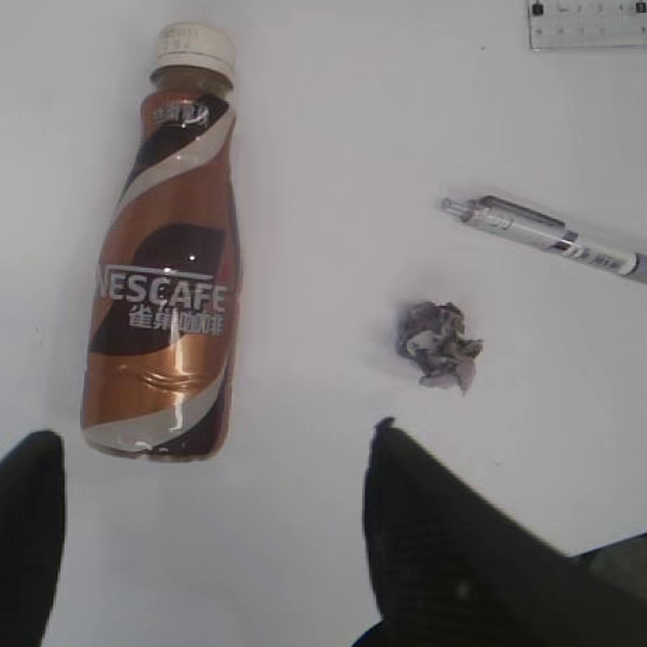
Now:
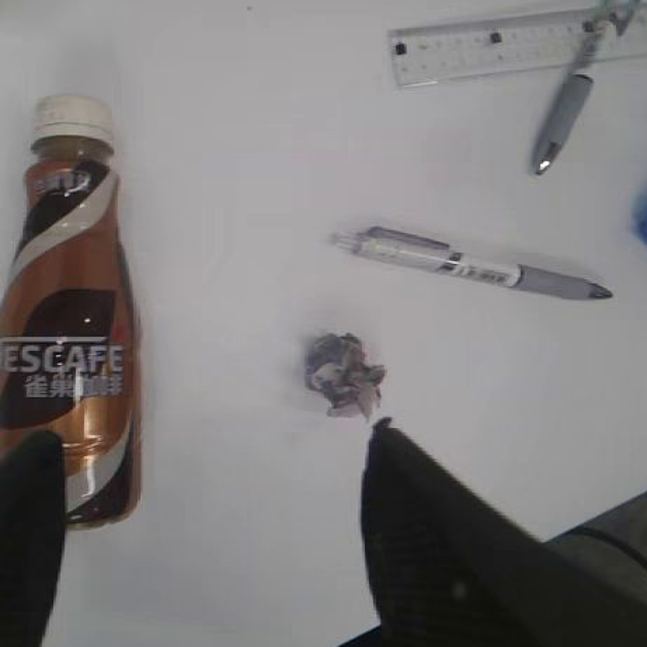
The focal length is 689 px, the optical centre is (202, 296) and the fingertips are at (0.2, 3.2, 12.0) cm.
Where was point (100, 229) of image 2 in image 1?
[214, 166]
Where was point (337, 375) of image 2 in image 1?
[434, 344]
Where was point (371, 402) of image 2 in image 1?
[469, 375]
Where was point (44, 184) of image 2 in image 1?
[162, 114]
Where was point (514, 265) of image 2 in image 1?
[630, 253]
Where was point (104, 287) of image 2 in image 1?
[214, 225]
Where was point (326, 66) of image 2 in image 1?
[457, 21]
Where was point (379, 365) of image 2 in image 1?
[477, 340]
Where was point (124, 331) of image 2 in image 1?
[229, 273]
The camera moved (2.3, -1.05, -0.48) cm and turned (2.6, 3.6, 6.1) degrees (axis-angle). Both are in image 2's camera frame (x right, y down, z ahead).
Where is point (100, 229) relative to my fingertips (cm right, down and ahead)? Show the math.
In image 1: (214, 166)
Lens distortion: small
Corrected for the turn = (214, 166) rotated by (-2.6, -3.6, -6.1) degrees = (159, 200)
Parallax in x = 159 - 100 = 59 px
Pixels from centre = 159 - 202 = -43 px
Depth = (focal length * move right - pixels from centre * move ahead) / parallax = (689 * 2.3 - (-43) * (-0.48)) / 59 = (1584.7 - 20.64) / 59 = 1564.06 / 59 = 26.5 cm
Right of the camera = (x - centre x) * depth / focal length = (100 - 202) * 26.5 / 689 = -3.9 cm
Down from the camera = (y - centre y) * depth / focal length = (229 - 296) * 26.5 / 689 = -2.6 cm
From the fingertips = (right, down, depth) - fingertips = (-3.9, -2.6, 26.5) - (0.2, 3.2, 12.0) = (-4.1, -5.8, 14.5) cm
Between the fingers? no
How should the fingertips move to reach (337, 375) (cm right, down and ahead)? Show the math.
In image 1: (434, 344)
Lens distortion: small
Corrected for the turn = (434, 344) rotated by (-2.6, -3.6, -6.1) degrees = (393, 352)
Parallax in x = 393 - 337 = 56 px
Pixels from centre = 393 - 202 = 191 px
Depth = (focal length * move right - pixels from centre * move ahead) / parallax = (689 * 2.3 - 191 * (-0.48)) / 56 = (1584.7 - (-91.68)) / 56 = 1676.38 / 56 = 29.9 cm
Right of the camera = (x - centre x) * depth / focal length = (337 - 202) * 29.9 / 689 = 5.9 cm
Down from the camera = (y - centre y) * depth / focal length = (375 - 296) * 29.9 / 689 = 3.4 cm
From the fingertips = (right, down, depth) - fingertips = (5.9, 3.4, 29.9) - (0.2, 3.2, 12.0) = (5.7, 0.2, 17.9) cm
Between the fingers? no
